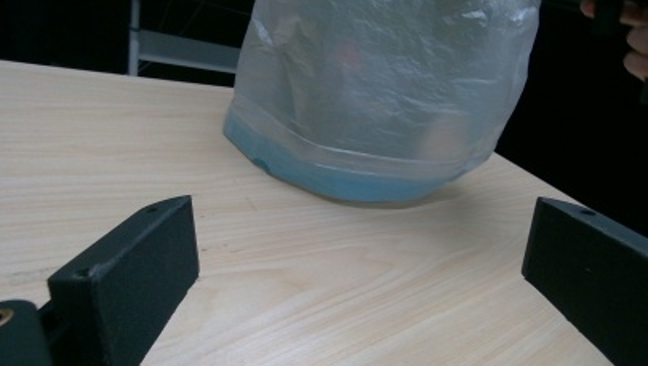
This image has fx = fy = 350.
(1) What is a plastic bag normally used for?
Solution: Holding or carrying things
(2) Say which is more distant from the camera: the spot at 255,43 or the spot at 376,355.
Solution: The spot at 255,43.
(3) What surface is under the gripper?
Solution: A light wooden tabletop
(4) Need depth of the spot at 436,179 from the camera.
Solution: 0.339 metres.
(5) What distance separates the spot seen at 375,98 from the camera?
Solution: 0.281 metres.
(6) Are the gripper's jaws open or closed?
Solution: The gripper's jaws are open.
